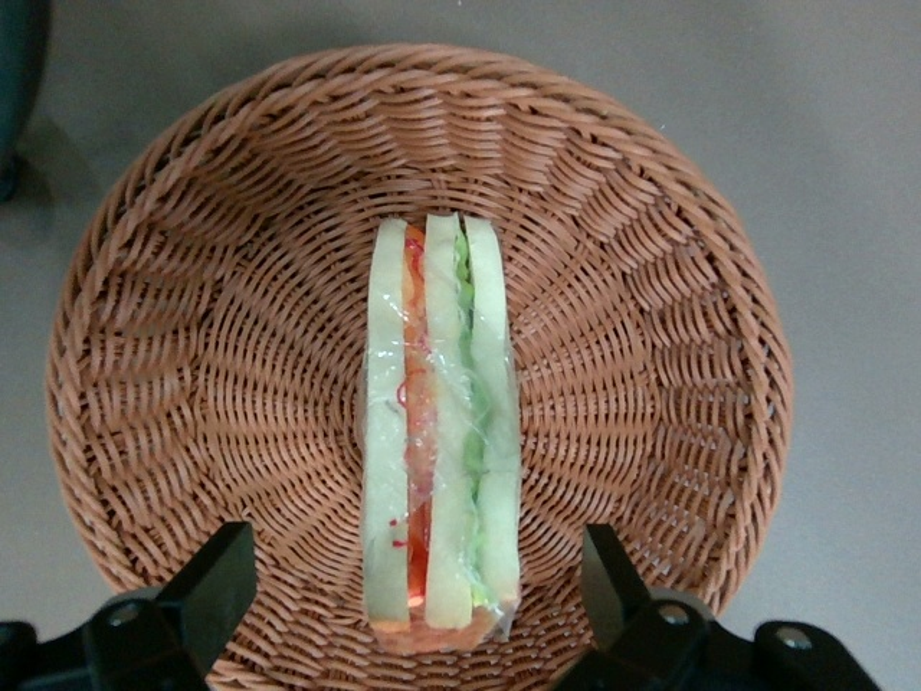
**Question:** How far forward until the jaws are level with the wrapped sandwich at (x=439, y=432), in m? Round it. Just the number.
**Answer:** 0.01

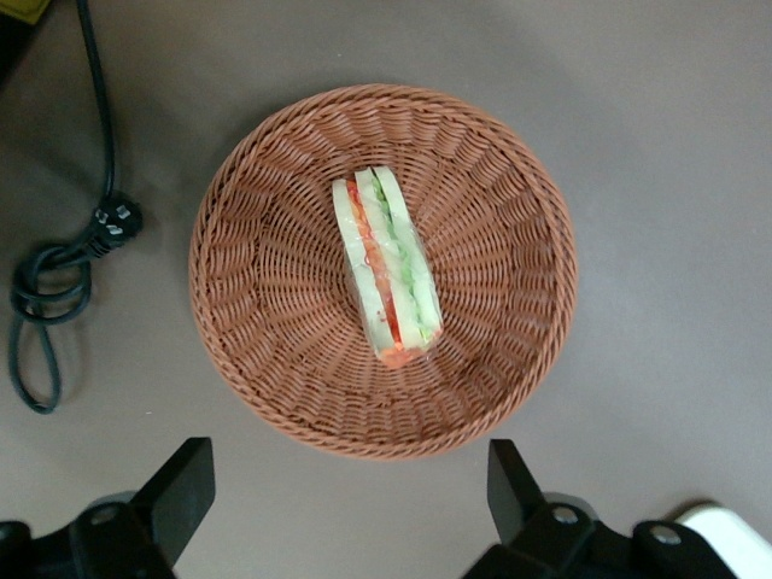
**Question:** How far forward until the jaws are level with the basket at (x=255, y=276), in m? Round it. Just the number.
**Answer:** 0.24

